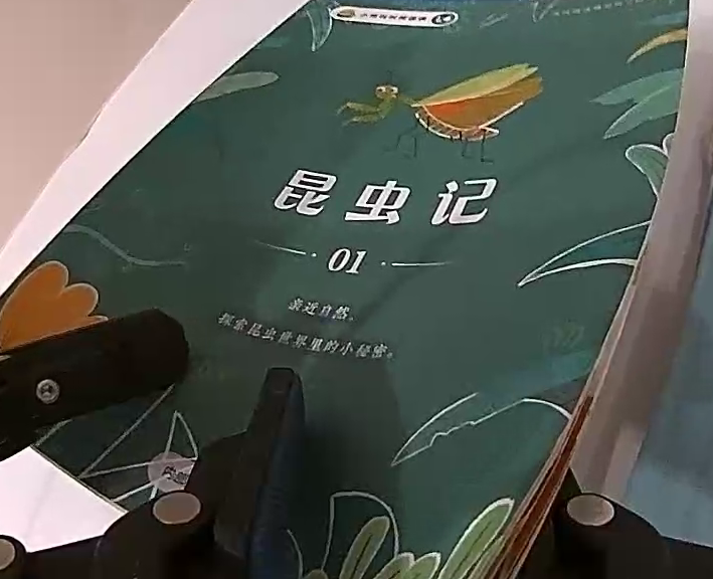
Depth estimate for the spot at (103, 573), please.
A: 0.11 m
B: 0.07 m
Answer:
B
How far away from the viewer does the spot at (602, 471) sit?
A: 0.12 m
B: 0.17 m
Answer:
B
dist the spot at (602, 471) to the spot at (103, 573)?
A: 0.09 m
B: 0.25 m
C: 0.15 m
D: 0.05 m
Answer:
C
